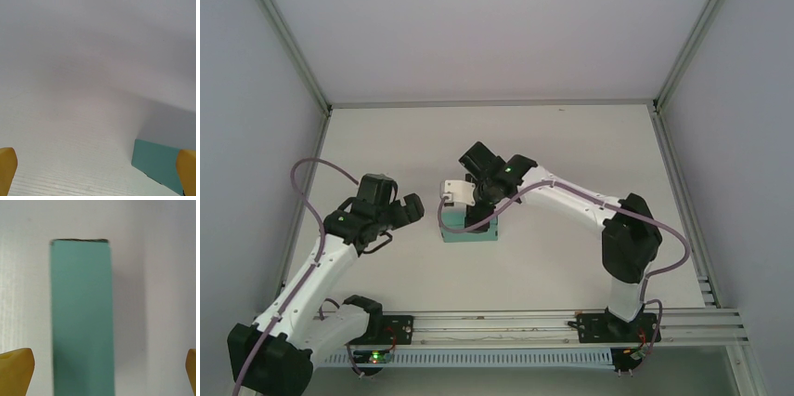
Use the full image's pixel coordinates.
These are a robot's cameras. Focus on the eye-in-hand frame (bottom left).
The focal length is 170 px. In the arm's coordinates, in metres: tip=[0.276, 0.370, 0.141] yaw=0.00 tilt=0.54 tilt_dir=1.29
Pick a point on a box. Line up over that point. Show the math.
Box: pixel (82, 318)
Spot straight below the gripper: (96, 325)
Error right in the image ≈ -0.017 m
Error up in the image ≈ 0.020 m
Image right, in the arm's axes = (cos(yaw), sin(yaw)) = (cos(0.00), sin(0.00)) = (1.000, 0.000)
Image up, in the arm's axes = (-sin(yaw), cos(yaw)) = (0.000, 1.000)
Move = error right × image right + error up × image up = -0.017 × (1.000, 0.000) + 0.020 × (0.000, 1.000) = (-0.017, 0.020) m
Target = tip + move = (0.276, 0.370) + (-0.017, 0.020) = (0.259, 0.390) m
Distance to move = √((-0.017)² + 0.020²) = 0.026 m
Already lined up (within 0.02 m)? 0.026 ≥ 0.02, so no
